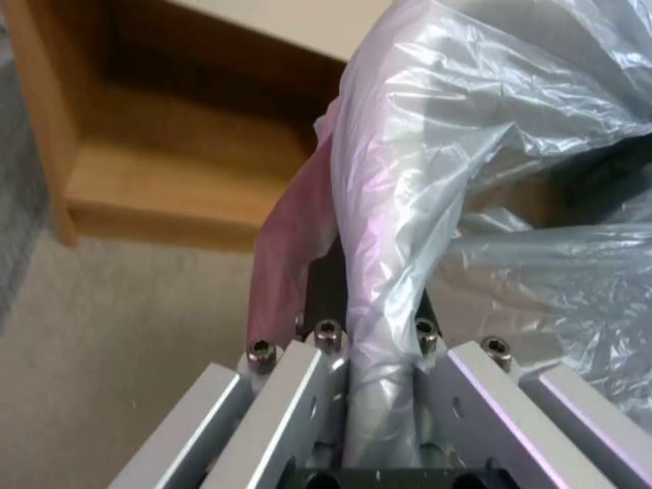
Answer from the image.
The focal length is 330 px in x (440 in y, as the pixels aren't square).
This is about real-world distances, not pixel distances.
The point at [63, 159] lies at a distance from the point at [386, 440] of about 0.458 m.
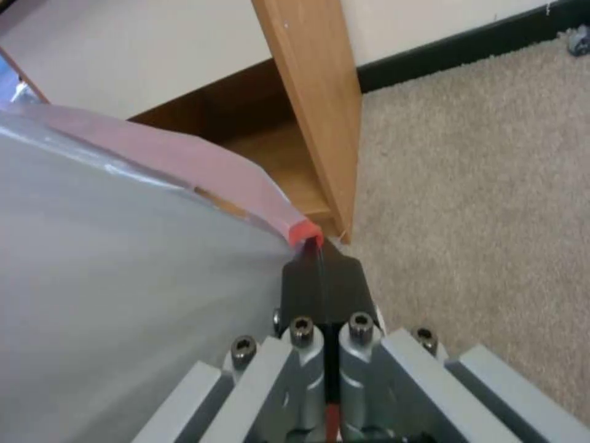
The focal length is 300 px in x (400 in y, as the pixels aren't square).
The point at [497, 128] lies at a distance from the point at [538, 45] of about 0.173 m.
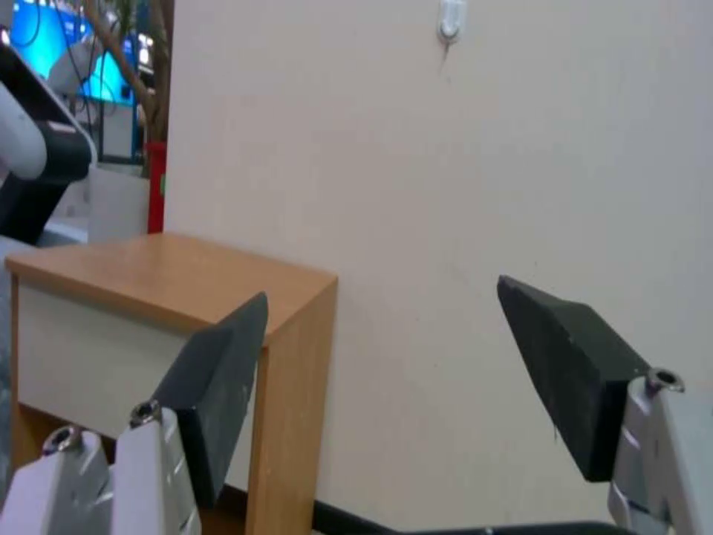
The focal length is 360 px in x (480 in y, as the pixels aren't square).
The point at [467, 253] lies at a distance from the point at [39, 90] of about 1.518 m.
